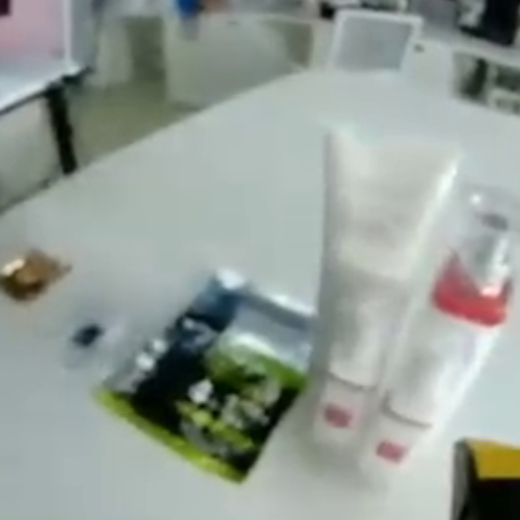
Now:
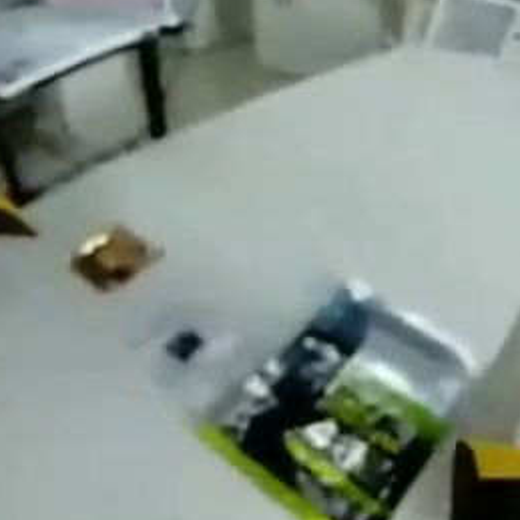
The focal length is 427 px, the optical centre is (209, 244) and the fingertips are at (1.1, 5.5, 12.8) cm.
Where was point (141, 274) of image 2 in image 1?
[53, 285]
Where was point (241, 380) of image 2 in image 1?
[133, 356]
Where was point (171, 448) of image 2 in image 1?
[80, 416]
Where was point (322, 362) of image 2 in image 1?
[199, 337]
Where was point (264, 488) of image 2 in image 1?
[154, 438]
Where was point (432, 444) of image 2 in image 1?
[296, 394]
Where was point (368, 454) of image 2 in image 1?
[239, 404]
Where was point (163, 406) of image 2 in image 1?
[72, 384]
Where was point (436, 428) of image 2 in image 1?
[299, 381]
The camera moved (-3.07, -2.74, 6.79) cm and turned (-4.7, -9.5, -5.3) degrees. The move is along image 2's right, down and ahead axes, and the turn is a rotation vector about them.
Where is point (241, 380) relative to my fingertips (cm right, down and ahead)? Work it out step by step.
Match in image 1: (133, 356)
Lens distortion: small
Without the rotation = (133, 356) rotated by (4.7, 9.5, 5.3) degrees = (197, 314)
Parallax in y = 314 − 380 = -66 px
Pixels from centre = 314 − 244 = 70 px
Depth = (focal length × move down − pixels from centre × move ahead) / parallax = (427 × (-2.74) − 70 × 6.79) / (-66) = (-1169.98 − 475.3) / (-66) = -1645.28 / (-66) = 24.9 cm
Right of the camera ≈ 2.0 cm
Down from the camera ≈ 8.2 cm
From the fingertips = (right, down, depth) − fingertips = (2.0, 8.2, 24.9) − (1.1, 5.5, 12.8) = (0.9, 2.7, 12.1) cm
Between the fingers? no
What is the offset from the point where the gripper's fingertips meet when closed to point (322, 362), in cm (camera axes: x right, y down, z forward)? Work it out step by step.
Match in image 1: (199, 337)
Lens distortion: too large to triangulate
Depth by eye ≈ 25.0 cm
Right of the camera ≈ 7.0 cm
Down from the camera ≈ 7.3 cm
From the fingertips = (right, down, depth) − fingertips = (7.0, 7.3, 25.0) − (1.1, 5.5, 12.8) = (5.9, 1.8, 12.2) cm
Between the fingers? no
